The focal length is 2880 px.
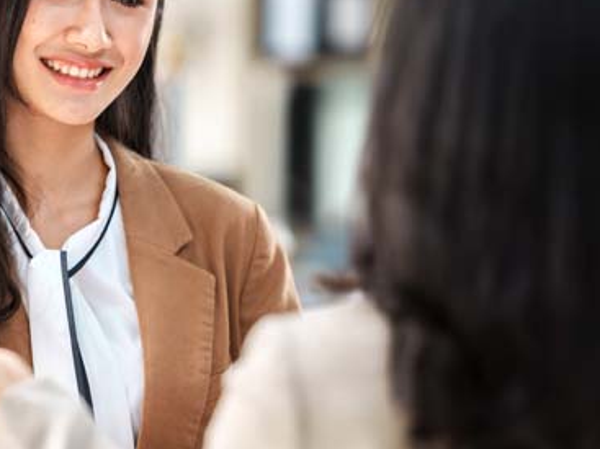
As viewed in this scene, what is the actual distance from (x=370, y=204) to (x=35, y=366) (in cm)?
131

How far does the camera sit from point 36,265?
10.2 ft

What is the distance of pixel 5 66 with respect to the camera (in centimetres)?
312

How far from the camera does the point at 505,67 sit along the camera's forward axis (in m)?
1.72

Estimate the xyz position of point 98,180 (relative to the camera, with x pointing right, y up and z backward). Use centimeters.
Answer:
(-23, 5, -334)

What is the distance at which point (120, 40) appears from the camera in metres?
3.12

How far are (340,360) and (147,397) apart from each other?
4.48 ft

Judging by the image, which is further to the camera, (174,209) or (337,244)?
(337,244)

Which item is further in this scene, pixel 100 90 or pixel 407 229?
pixel 100 90

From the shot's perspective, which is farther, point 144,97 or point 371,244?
point 144,97

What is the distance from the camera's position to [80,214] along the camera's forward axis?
327 cm

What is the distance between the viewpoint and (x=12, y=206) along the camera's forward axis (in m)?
3.15

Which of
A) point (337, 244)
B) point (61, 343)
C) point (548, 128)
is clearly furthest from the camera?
point (337, 244)

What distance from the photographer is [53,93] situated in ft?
10.2

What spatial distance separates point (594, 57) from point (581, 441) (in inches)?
9.1

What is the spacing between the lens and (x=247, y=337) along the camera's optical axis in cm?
333

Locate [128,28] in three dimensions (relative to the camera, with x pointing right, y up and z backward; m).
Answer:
(-0.19, 0.21, -3.14)

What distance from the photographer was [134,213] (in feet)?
10.7

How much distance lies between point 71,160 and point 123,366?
0.92 ft

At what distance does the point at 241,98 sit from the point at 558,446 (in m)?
5.69

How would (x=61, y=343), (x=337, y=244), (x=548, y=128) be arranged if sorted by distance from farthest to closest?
(x=337, y=244), (x=61, y=343), (x=548, y=128)

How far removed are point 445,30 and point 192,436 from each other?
1.45 metres

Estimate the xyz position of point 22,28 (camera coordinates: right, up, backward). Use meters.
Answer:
(-0.30, 0.21, -3.07)
